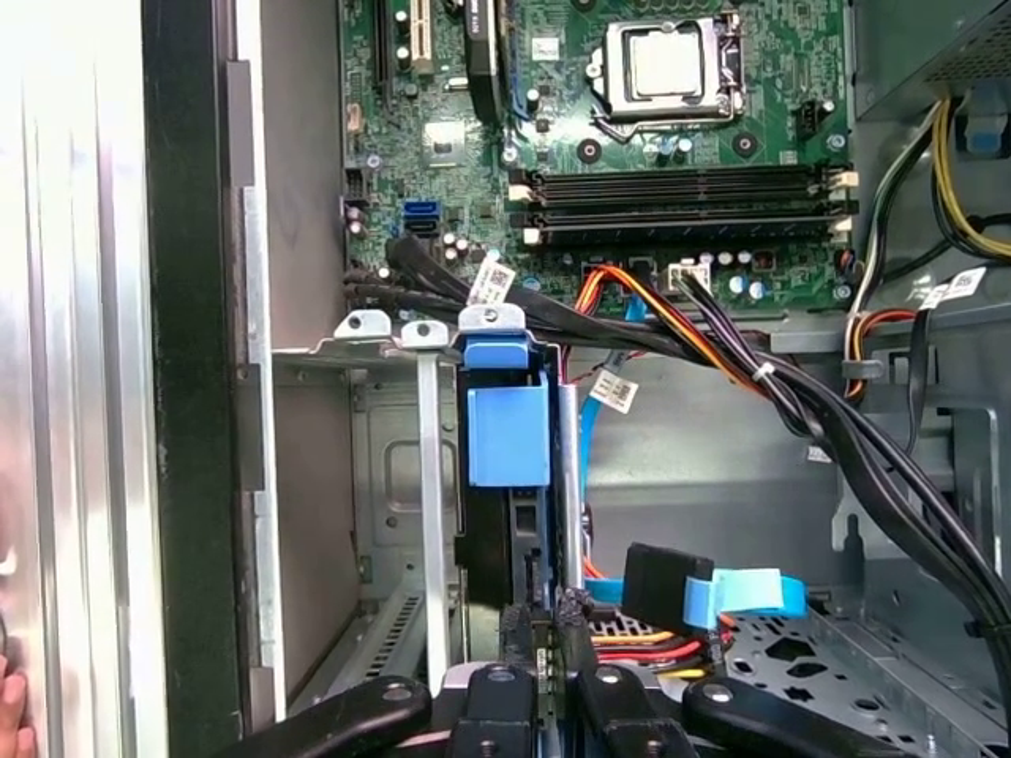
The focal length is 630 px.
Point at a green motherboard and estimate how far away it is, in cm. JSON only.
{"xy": [416, 141], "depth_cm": 30.3}
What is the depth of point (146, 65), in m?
0.15
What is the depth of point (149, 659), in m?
0.33
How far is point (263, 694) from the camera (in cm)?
15.5
